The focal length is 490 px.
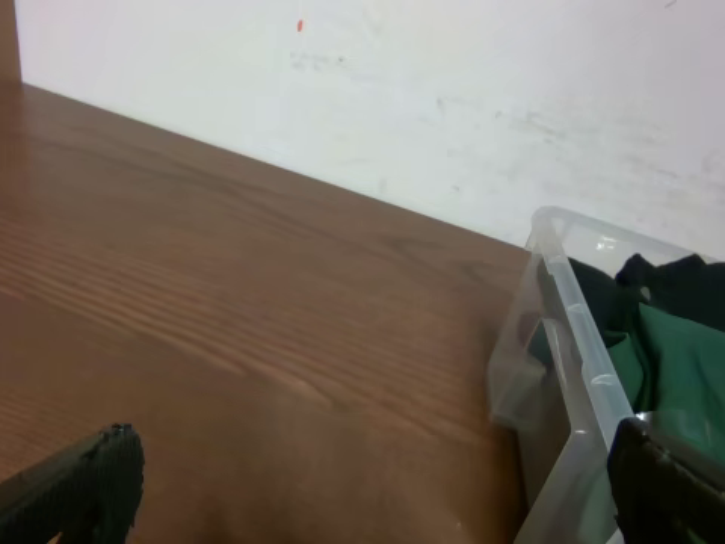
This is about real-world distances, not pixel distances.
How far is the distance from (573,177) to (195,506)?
0.51 m

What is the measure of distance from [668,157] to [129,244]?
0.55 metres

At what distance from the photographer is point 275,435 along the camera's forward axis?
0.29 m

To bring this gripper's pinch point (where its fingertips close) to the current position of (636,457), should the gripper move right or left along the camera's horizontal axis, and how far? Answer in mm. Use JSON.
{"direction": "right", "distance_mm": 46}

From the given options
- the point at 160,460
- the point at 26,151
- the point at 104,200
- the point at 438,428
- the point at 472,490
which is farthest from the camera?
the point at 26,151

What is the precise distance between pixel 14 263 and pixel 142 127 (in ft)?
1.03

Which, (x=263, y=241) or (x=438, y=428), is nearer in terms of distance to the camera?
(x=438, y=428)

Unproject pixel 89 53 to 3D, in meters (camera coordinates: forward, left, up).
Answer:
(0.601, 0.335, 0.268)

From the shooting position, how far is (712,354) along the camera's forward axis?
23.0cm

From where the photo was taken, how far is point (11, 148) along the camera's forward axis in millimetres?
487

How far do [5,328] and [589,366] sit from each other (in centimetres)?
33.3

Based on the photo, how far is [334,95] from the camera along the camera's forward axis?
56.8 centimetres

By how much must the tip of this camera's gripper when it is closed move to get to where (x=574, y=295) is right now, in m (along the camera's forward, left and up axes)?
(0.150, -0.107, 0.022)

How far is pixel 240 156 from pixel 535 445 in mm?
481

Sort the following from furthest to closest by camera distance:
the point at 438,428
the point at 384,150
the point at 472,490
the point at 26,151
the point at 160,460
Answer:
the point at 384,150
the point at 26,151
the point at 438,428
the point at 472,490
the point at 160,460

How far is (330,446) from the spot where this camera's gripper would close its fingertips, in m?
0.21

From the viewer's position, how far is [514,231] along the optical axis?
60.6cm

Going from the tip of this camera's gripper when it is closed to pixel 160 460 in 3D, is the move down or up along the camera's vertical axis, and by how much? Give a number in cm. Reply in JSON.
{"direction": "down", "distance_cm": 6.6}

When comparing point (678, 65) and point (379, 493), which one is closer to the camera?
point (379, 493)

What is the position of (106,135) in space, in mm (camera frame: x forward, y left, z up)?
(569, 298, 159)

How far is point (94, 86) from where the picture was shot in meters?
0.62

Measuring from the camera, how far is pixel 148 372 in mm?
306

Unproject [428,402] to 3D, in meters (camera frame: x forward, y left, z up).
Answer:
(0.349, -0.047, -0.093)

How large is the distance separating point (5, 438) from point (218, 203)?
0.30m

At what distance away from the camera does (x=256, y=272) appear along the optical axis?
0.42 m

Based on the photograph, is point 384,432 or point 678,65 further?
point 678,65

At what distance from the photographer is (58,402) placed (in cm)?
27.3
